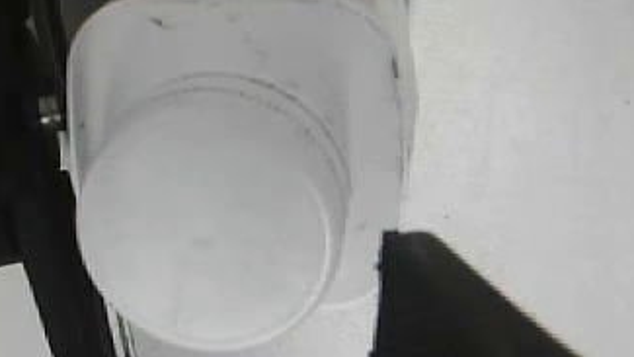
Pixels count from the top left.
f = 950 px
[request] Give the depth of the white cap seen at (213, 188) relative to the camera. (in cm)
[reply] 12.7
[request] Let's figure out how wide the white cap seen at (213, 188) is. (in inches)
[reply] 1.4
